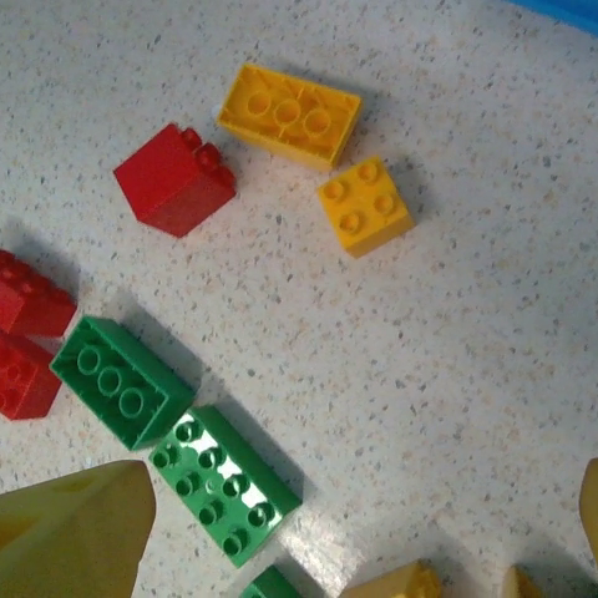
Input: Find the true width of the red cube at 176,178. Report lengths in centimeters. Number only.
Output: 4.8
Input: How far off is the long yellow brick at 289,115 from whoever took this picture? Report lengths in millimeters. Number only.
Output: 224
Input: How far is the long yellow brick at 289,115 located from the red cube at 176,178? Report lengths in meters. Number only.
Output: 0.059
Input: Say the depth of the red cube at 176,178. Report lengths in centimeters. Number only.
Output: 21.7
